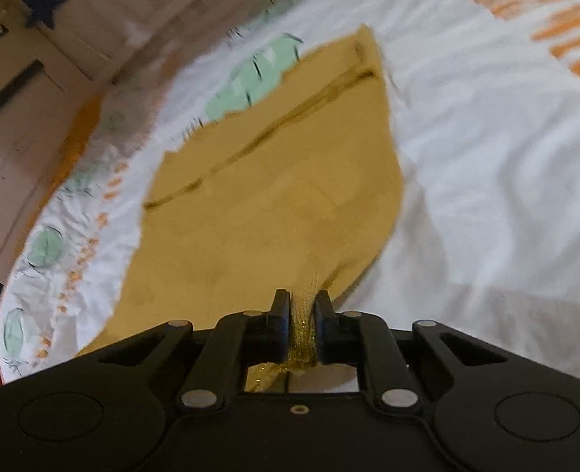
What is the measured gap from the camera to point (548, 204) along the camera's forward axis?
14.4cm

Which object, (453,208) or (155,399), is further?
(453,208)

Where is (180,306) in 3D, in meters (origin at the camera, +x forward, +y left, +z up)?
(0.315, 0.106, -0.069)

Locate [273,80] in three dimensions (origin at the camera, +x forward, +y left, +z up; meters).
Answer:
(0.506, 0.028, 0.248)

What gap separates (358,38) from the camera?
0.386 meters

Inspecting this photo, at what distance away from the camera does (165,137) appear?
69.8 cm

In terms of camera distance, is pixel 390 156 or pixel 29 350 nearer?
pixel 390 156

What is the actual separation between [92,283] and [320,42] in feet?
1.789

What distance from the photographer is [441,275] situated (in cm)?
16.7

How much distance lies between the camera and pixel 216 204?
38.6 centimetres

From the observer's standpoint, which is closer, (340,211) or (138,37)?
(340,211)

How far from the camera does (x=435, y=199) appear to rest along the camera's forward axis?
0.656 ft

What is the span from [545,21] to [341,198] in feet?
0.905

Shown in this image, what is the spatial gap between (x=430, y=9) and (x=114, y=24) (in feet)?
4.494

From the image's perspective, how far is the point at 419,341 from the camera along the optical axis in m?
0.082

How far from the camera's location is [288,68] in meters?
0.478

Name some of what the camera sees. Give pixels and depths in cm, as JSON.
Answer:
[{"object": "dark blue star", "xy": [43, 7], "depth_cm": 96.3}]

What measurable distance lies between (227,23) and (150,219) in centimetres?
85.1
